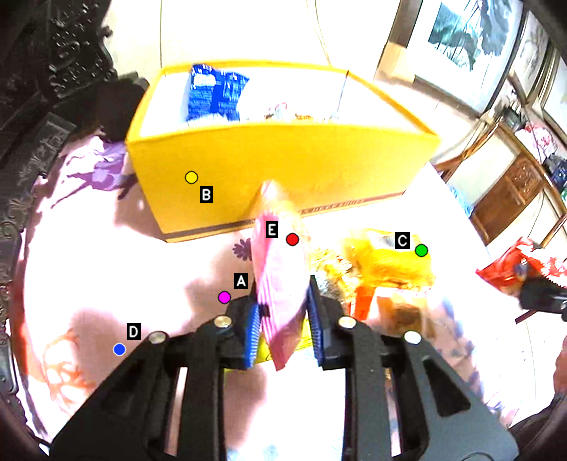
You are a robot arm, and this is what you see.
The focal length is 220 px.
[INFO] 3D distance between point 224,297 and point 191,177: 4.1 in
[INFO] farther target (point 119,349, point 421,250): point 421,250
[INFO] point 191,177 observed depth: 5.7 in
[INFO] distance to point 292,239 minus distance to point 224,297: -2.8 in
